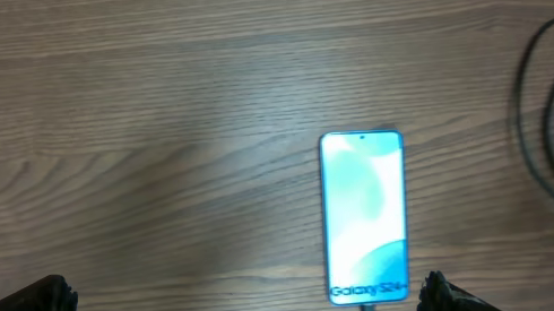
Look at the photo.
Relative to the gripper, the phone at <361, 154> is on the right.
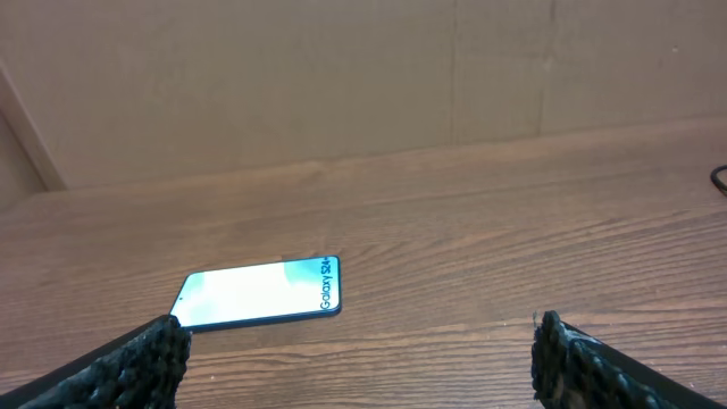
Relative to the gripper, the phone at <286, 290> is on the left.
